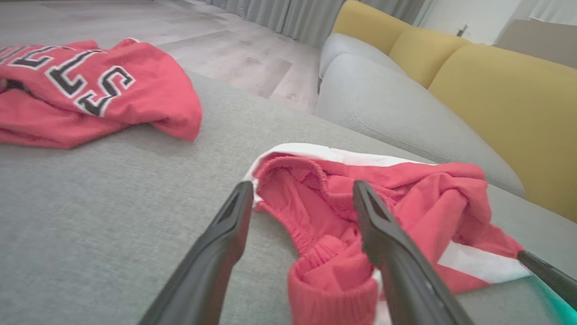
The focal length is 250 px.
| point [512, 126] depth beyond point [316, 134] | 0.464 meters |
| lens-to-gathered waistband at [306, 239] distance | 0.183 meters |
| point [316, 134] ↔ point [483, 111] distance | 0.993 meters |
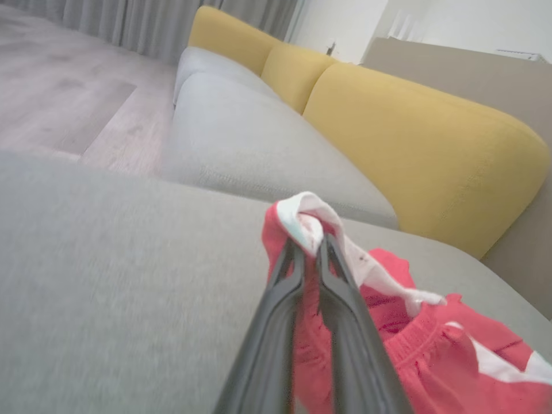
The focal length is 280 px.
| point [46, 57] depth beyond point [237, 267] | 1.561 meters |
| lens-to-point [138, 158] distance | 1.178 meters |
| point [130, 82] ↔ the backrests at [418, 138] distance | 1.988 meters |
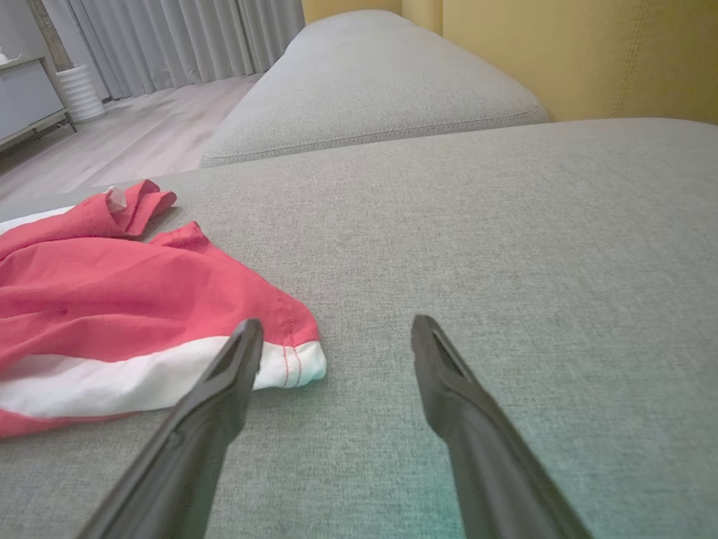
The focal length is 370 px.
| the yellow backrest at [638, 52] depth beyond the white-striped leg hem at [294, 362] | 0.319 meters |
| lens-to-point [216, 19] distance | 3.160 meters |
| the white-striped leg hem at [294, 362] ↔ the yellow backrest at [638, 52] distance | 0.558 meters |
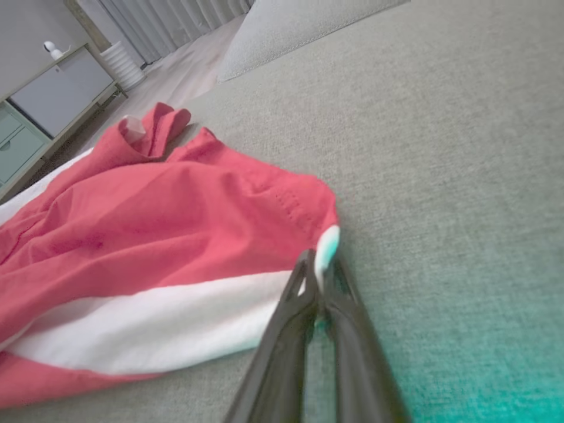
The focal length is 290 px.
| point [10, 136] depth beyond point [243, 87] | 1.644 meters |
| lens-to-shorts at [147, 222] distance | 0.148 meters |
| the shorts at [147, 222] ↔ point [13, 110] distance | 2.490 meters |
